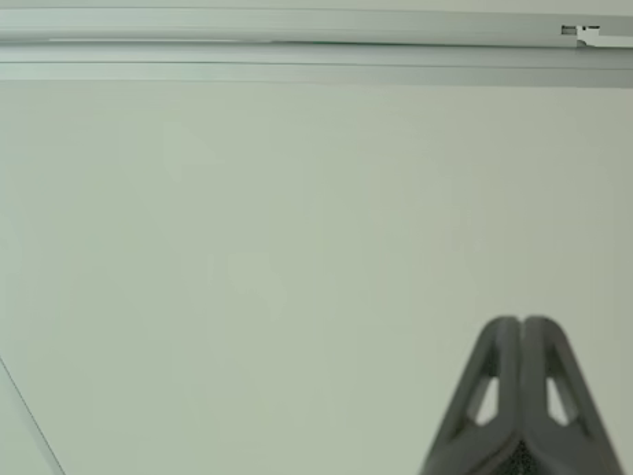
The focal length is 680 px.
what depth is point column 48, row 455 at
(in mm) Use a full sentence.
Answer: Point column 48, row 455 has a depth from the camera of 1202 mm.
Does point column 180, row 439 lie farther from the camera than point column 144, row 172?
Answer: yes
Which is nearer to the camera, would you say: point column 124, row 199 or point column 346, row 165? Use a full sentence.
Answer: Of point column 346, row 165 and point column 124, row 199, the one nearer the lens is point column 346, row 165.
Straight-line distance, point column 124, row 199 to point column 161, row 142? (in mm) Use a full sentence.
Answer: The actual distance between point column 124, row 199 and point column 161, row 142 is close to 99 mm.
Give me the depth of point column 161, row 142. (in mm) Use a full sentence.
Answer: The estimated depth of point column 161, row 142 from the camera is 826 mm.
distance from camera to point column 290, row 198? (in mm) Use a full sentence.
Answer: The camera is separated from point column 290, row 198 by 807 mm.
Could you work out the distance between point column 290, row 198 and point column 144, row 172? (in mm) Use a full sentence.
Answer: Measured point to point, point column 290, row 198 and point column 144, row 172 are 166 mm apart.
